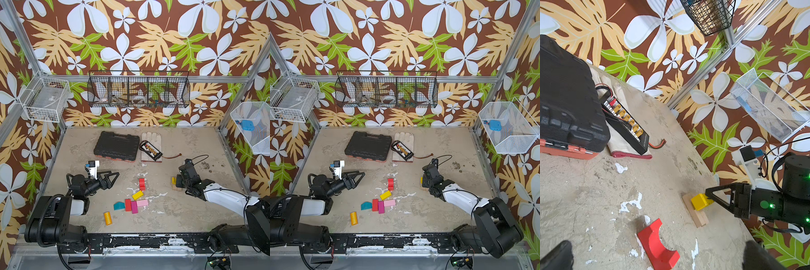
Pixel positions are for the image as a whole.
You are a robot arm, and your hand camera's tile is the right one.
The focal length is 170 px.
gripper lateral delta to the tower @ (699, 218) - right by 101 millimeters
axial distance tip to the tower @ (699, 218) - 238 millimeters
